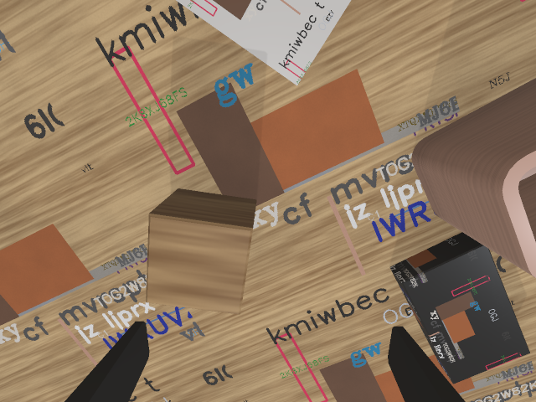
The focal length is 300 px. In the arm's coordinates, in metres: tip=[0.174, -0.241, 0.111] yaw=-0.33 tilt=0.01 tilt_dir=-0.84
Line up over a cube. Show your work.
Cube: pixel (199, 250)
Spot straight below the gripper: (268, 232)
Gap right in the image ≈ -0.036 m
Gap up in the image ≈ 0.012 m (measured parallel to the ground, though from here the point appears below the landing spot)
Image right, in the arm's axes = (cos(yaw), sin(yaw)) = (cos(-0.33), sin(-0.33)) = (0.946, -0.324)
Image up, in the arm's axes = (-sin(yaw), cos(yaw)) = (0.324, 0.946)
Move = gap right · image right + gap up · image up = -0.036 · (0.946, -0.324) + 0.012 · (0.324, 0.946) = (-0.030, 0.023) m
Goal = tip + move = (0.174, -0.241) + (-0.030, 0.023) = (0.144, -0.218) m
Distance to move = √((-0.030)² + 0.023²) = 0.038 m
Lined up before moving (within 0.02 m)? 0.038 ≥ 0.02, so no
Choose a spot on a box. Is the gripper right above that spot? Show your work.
Box: pixel (461, 306)
Spot straight below the gripper: (268, 232)
Gap right in the image ≈ 0.132 m
Gap up in the image ≈ -0.043 m
Image right, in the arm's axes = (cos(yaw), sin(yaw)) = (cos(-0.33), sin(-0.33)) = (0.946, -0.324)
Image up, in the arm's axes = (-sin(yaw), cos(yaw)) = (0.324, 0.946)
Move = gap right · image right + gap up · image up = 0.132 · (0.946, -0.324) + (-0.043) · (0.324, 0.946) = (0.111, -0.083) m
Goal = tip + move = (0.174, -0.241) + (0.111, -0.083) = (0.285, -0.324) m
Distance to move = √(0.111² + (-0.083)²) = 0.139 m
Lined up (within 0.02 m)? 0.139 ≥ 0.02, so no
